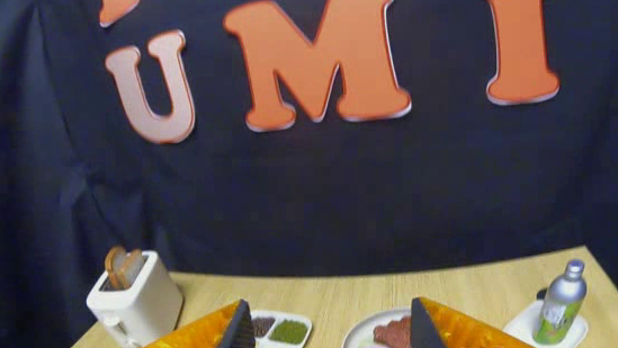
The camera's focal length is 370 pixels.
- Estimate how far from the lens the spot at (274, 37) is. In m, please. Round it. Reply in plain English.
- The spot at (274, 37) sits 0.69 metres from the camera.
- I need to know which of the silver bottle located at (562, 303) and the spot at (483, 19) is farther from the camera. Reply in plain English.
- For the silver bottle located at (562, 303) versus the spot at (483, 19), the deeper object is the spot at (483, 19).
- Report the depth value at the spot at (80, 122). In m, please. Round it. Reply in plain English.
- The estimated depth of the spot at (80, 122) from the camera is 0.93 metres.
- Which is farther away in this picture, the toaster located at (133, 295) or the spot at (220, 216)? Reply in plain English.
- Between the toaster located at (133, 295) and the spot at (220, 216), the one lying at greater depth is the spot at (220, 216).
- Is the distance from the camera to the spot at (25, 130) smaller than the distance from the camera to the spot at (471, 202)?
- No
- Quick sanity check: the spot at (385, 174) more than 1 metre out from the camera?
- No
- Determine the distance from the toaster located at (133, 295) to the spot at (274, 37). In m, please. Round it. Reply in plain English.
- The vector from the toaster located at (133, 295) to the spot at (274, 37) has a length of 0.63 metres.
